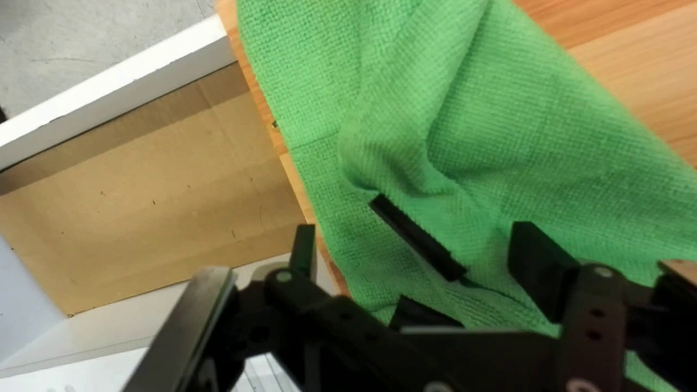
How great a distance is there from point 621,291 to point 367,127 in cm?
9.9

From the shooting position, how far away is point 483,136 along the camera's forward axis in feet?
0.515

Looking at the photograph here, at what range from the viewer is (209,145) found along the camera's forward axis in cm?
31.5

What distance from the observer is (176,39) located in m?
0.214

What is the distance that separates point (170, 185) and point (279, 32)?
0.206m

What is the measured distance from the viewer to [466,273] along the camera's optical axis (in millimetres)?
167

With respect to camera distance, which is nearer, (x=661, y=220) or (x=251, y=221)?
(x=661, y=220)

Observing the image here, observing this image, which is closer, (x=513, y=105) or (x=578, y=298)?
(x=578, y=298)

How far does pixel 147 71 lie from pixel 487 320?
0.218 m

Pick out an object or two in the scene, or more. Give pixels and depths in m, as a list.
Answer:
- dark strip (417,236): 0.158 m

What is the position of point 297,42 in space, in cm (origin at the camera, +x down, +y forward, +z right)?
(-6.8, 17.7, -2.2)

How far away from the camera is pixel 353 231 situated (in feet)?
0.614

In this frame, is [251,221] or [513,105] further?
[251,221]

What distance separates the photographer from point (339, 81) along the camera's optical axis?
6.93 inches

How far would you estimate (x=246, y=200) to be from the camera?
32.5 cm

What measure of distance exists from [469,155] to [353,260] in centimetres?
7.3

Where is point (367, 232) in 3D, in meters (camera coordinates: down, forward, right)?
(0.017, 0.185, 0.009)

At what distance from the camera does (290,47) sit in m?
0.178
